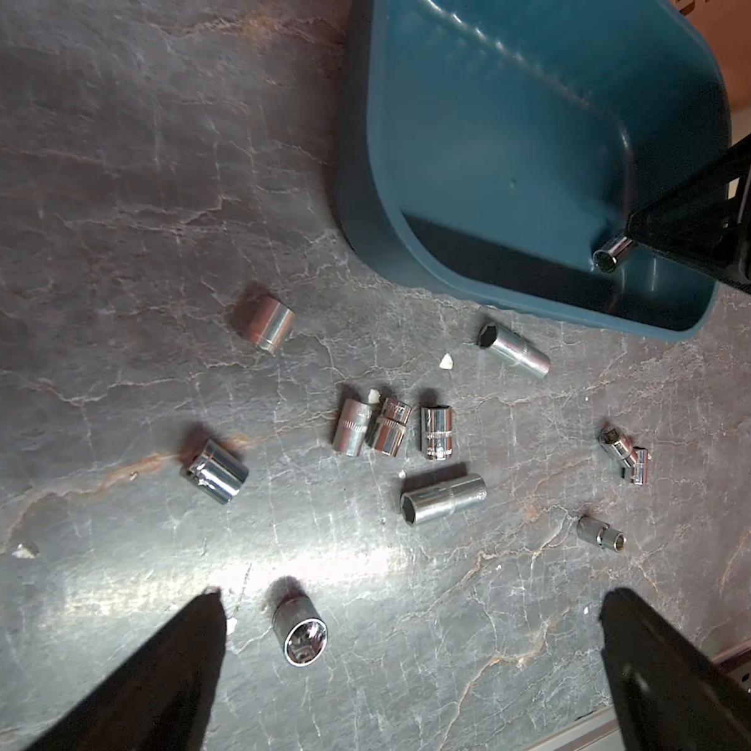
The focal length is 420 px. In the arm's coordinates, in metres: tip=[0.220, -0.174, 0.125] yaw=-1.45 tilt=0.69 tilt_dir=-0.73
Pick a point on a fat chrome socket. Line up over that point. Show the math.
Fat chrome socket: pixel (436, 415)
Going straight down, the gripper lands at: (279, 481)
Offset right in the picture: about 0.077 m
Offset up in the picture: about 0.024 m
Picture right, in the arm's axes = (cos(yaw), sin(yaw)) = (cos(-1.45), sin(-1.45)) = (0.121, -0.993)
Picture up, in the arm's axes = (-sin(yaw), cos(yaw)) = (0.993, 0.121)
Move = offset right * picture right + offset up * picture up = 0.077 * (0.121, -0.993) + 0.024 * (0.993, 0.121) = (0.033, -0.074) m
Goal = tip + move = (0.220, -0.174) + (0.033, -0.074) = (0.253, -0.248) m
Length of the move = sqrt(0.033^2 + (-0.074)^2) = 0.081 m
Lined up before moving (within 0.02 m)? 0.081 >= 0.02, so no
